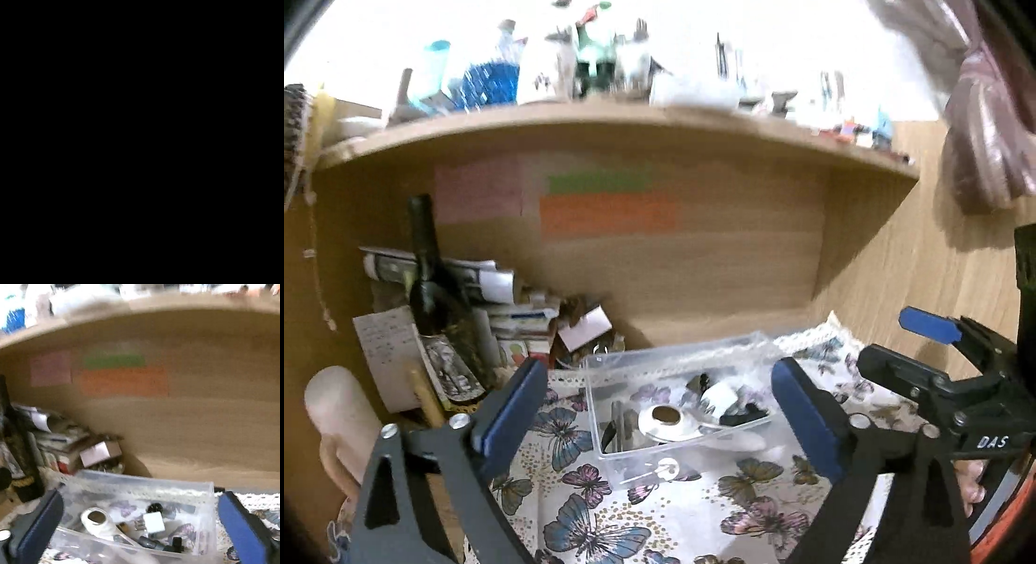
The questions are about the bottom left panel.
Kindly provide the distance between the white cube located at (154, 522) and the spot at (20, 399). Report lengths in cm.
Approximately 52.0 centimeters
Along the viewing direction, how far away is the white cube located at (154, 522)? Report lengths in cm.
Approximately 29.4 centimeters
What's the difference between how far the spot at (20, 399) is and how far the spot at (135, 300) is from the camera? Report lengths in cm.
Approximately 36.1 centimeters
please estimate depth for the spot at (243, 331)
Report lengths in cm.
Approximately 28.5 centimeters
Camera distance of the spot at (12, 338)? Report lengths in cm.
Approximately 23.8 centimeters
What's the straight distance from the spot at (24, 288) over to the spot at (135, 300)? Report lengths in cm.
Approximately 25.5 centimeters
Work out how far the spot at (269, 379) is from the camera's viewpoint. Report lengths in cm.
Approximately 34.2 centimeters
